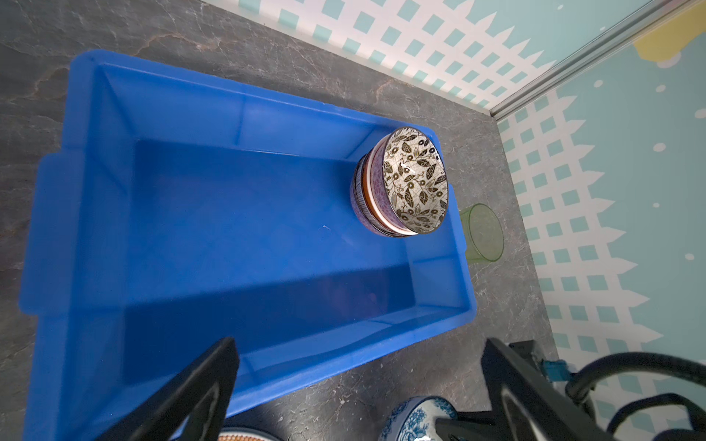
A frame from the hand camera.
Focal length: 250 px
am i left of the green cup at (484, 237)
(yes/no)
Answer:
yes
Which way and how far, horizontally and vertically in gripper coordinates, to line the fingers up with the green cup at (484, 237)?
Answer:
right by 18.8 centimeters and down by 10.5 centimeters
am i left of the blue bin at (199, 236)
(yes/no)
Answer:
no
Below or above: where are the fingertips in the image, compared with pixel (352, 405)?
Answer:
above
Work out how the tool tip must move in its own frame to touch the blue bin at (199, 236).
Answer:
left by 16.2 centimeters, down by 4.8 centimeters and forward by 16.0 centimeters
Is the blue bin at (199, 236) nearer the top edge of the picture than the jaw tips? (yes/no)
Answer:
yes
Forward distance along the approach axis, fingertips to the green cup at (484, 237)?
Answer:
24.4 centimeters
